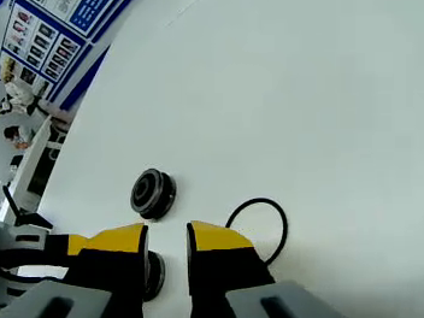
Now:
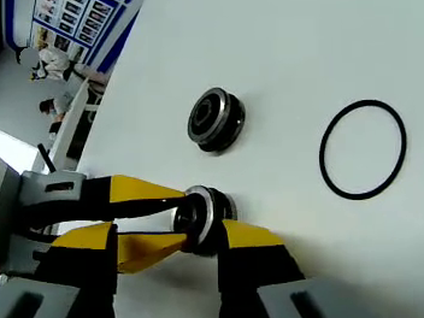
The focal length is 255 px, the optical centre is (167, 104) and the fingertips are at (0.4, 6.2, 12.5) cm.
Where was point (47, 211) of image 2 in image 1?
[17, 255]
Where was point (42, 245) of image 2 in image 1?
[14, 283]
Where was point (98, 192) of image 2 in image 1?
[58, 245]
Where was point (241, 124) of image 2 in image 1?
[172, 198]
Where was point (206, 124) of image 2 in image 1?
[144, 199]
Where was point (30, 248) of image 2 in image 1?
[4, 285]
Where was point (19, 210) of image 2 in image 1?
out of view
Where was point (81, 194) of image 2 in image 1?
[45, 246]
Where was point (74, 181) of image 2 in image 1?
[39, 235]
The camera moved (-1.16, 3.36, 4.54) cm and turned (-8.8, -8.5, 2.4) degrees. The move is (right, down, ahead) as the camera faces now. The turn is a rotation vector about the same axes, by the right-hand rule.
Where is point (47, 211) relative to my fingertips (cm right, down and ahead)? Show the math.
In image 1: (17, 255)
Lens distortion: too large to triangulate
Depth by eye ≈ 15.9 cm
Right of the camera ≈ -8.7 cm
Down from the camera ≈ 7.8 cm
From the fingertips = (right, down, depth) − fingertips = (-8.7, 7.8, 15.9) − (0.4, 6.2, 12.5) = (-9.1, 1.6, 3.4) cm
Between the fingers? no
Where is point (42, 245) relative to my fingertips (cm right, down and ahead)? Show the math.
In image 1: (14, 283)
Lens distortion: too large to triangulate
Depth by eye ≈ 13.4 cm
Right of the camera ≈ -8.2 cm
Down from the camera ≈ 9.2 cm
From the fingertips = (right, down, depth) − fingertips = (-8.2, 9.2, 13.4) − (0.4, 6.2, 12.5) = (-8.6, 3.0, 0.9) cm
Between the fingers? no
